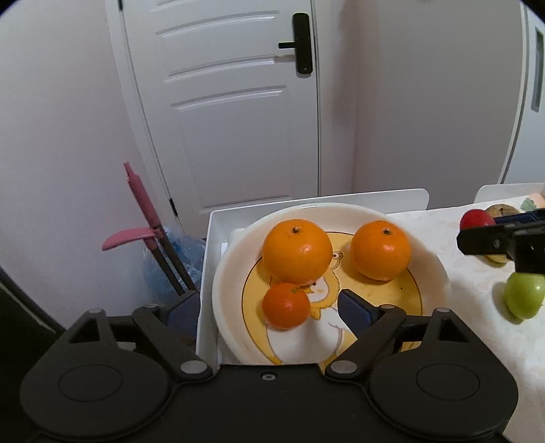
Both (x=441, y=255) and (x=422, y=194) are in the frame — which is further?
(x=422, y=194)

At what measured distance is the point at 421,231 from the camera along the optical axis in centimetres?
27.2

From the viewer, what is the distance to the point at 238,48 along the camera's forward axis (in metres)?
0.810

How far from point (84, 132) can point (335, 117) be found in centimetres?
102.1

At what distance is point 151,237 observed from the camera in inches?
15.76

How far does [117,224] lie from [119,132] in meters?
0.380

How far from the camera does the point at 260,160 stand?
1164mm

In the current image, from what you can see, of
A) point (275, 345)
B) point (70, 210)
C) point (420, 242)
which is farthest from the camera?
point (70, 210)

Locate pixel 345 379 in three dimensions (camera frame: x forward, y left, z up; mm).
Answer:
(55, -19, -36)

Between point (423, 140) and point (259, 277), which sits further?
point (423, 140)

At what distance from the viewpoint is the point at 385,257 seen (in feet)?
0.651

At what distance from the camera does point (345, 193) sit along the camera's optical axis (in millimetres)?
1345

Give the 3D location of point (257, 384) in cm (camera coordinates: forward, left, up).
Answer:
(5.5, 0.3, -3.7)

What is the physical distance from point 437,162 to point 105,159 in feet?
3.530

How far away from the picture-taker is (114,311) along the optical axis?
705 mm

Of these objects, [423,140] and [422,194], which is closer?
[422,194]

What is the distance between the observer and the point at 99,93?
0.662m

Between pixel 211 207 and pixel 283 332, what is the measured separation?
1.189 metres

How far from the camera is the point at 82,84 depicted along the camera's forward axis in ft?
1.800

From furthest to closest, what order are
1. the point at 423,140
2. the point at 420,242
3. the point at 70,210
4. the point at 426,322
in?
1. the point at 423,140
2. the point at 70,210
3. the point at 420,242
4. the point at 426,322

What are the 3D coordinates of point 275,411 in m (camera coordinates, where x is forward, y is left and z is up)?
(0.046, -0.001, -0.038)

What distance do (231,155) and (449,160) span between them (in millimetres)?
906

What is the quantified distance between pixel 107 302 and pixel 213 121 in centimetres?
83.7
